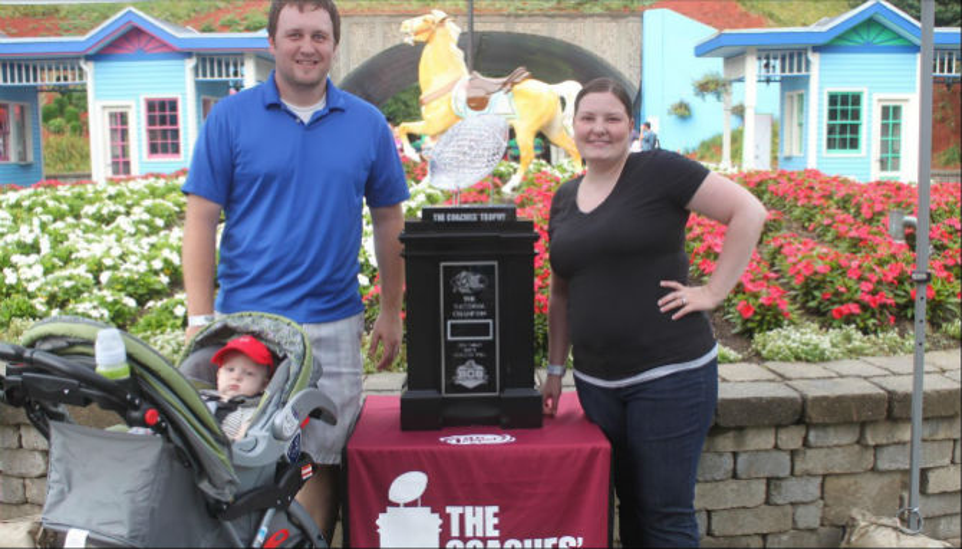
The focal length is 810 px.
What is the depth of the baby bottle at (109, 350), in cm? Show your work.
Opposite edges: (109, 327), (114, 380)
Real size ≈ 10.2 cm
Size in pixels = √((114 - 109)² + (380 - 327)²) = 53 px
Depth = focal length × real size / size in pixels = 810 × 10.2 / 53 = 155.9 cm
